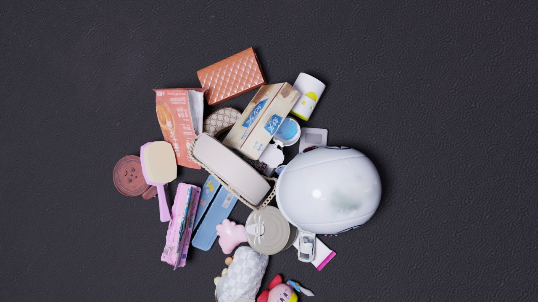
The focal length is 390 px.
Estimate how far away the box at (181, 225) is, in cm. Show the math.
Endpoints: (193, 185), (174, 269)
True size ≈ 23.9 cm
Size in pixels = √((193 - 174)² + (269 - 185)²) = 86 px
Distance from the camera = focal length × true size / size in pixels = 390 × 23.9 / 86 = 108.4 cm
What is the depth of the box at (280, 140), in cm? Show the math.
Endpoints: (296, 120), (267, 165)
True size ≈ 14.3 cm
Size in pixels = √((296 - 267)² + (165 - 120)²) = 54 px
Distance from the camera = focal length × true size / size in pixels = 390 × 14.3 / 54 = 103.3 cm
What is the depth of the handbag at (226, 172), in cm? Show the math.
Endpoints: (192, 141), (264, 197)
True size ≈ 23.5 cm
Size in pixels = √((264 - 192)² + (197 - 141)²) = 91 px
Distance from the camera = focal length × true size / size in pixels = 390 × 23.5 / 91 = 100.7 cm
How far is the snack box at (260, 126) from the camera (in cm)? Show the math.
Endpoints: (287, 82), (239, 152)
True size ≈ 22.3 cm
Size in pixels = √((287 - 239)² + (152 - 82)²) = 85 px
Distance from the camera = focal length × true size / size in pixels = 390 × 22.3 / 85 = 102.3 cm
